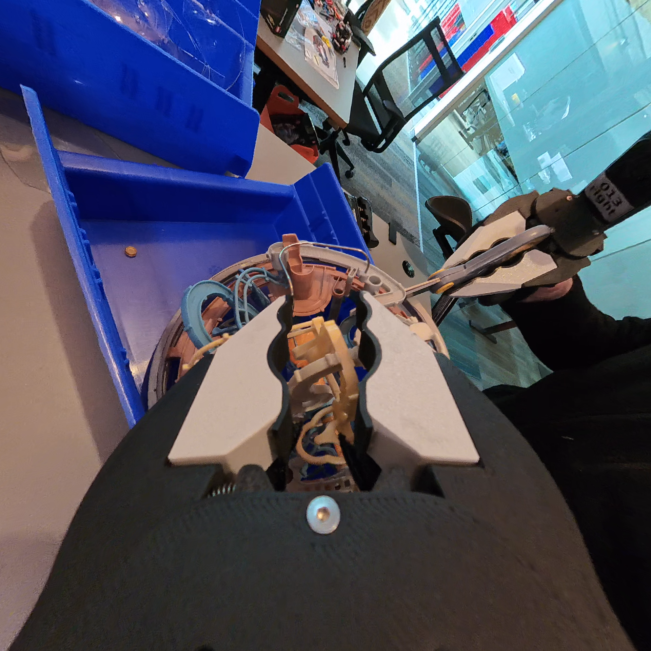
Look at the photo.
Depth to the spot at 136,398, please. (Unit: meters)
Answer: The depth is 0.141 m.
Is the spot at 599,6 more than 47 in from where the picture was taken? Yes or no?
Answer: yes
